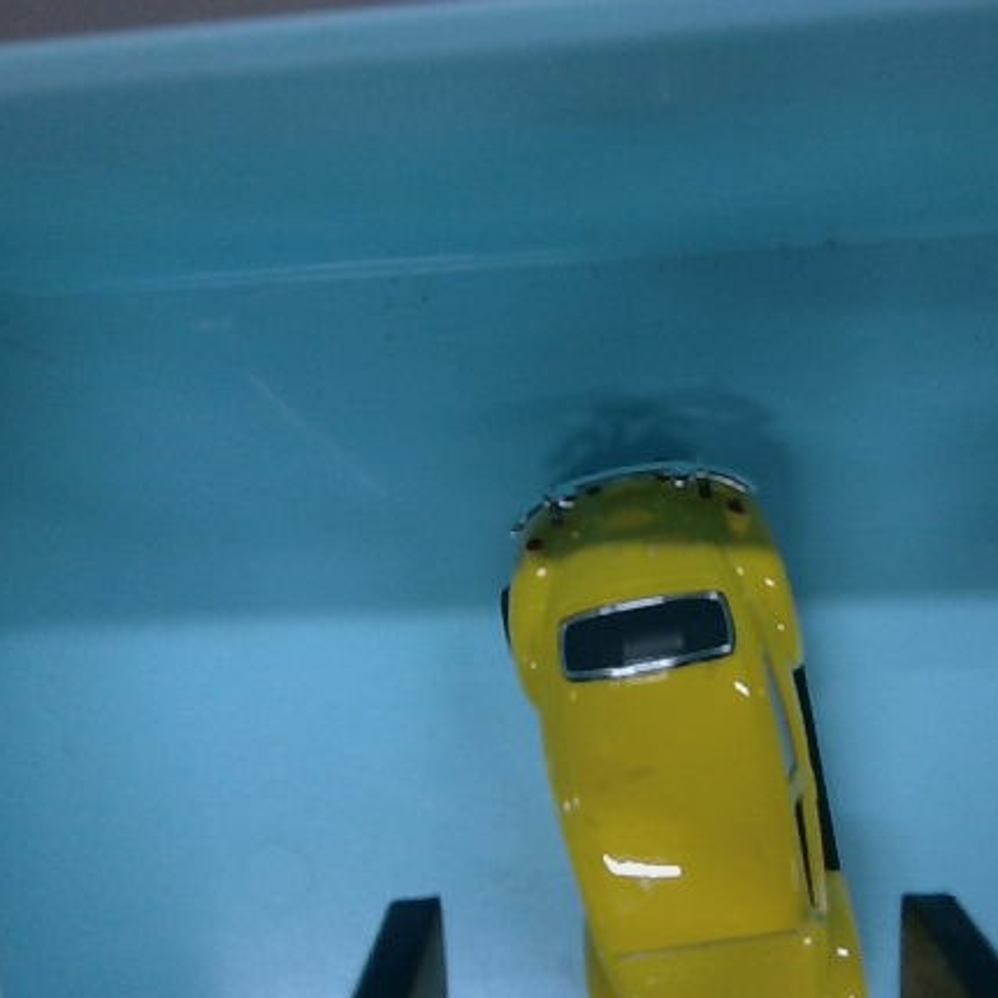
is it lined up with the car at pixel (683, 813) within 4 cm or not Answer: yes
